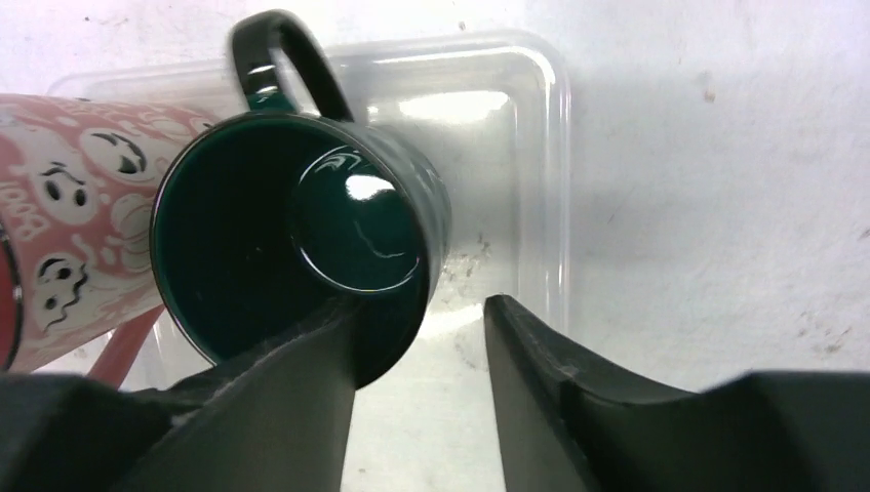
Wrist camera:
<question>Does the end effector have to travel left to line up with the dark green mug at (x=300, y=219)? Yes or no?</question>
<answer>Yes</answer>
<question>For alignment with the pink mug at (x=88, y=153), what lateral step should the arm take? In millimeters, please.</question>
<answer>Left by 102 mm</answer>
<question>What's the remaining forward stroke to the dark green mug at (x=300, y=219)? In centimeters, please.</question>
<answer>6.1 cm</answer>
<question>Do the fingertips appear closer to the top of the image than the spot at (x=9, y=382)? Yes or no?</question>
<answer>Yes</answer>
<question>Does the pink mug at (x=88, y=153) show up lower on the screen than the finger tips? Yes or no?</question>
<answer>No</answer>
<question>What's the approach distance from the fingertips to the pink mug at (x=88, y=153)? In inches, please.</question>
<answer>1.0 in</answer>
